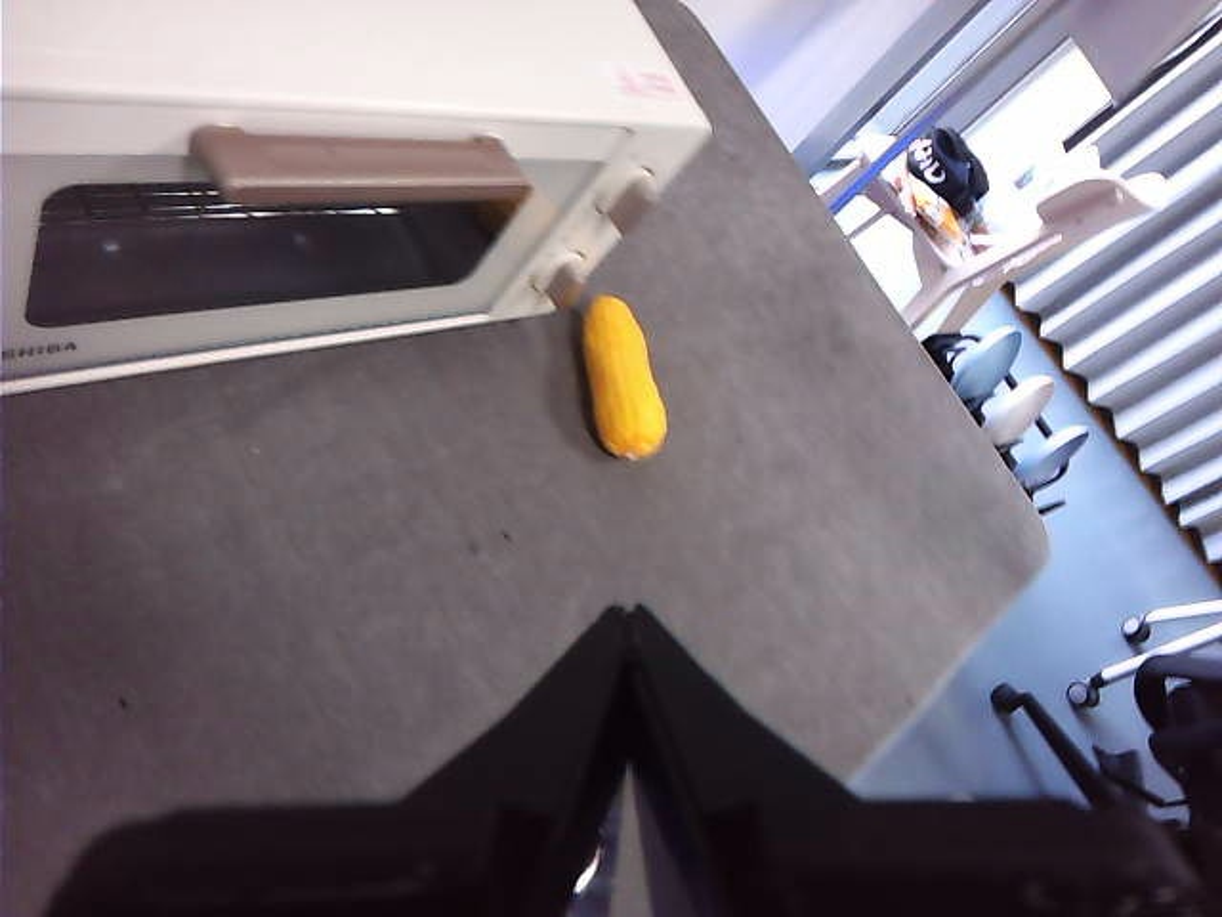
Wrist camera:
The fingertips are 32 cm off the work surface.
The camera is 42 cm above the work surface.
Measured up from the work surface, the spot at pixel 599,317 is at 3 cm.
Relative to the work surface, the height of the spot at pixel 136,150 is 18 cm.
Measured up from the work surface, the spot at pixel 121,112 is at 20 cm.
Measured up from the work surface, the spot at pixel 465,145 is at 19 cm.
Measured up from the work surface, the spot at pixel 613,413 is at 3 cm.
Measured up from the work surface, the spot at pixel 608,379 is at 3 cm.
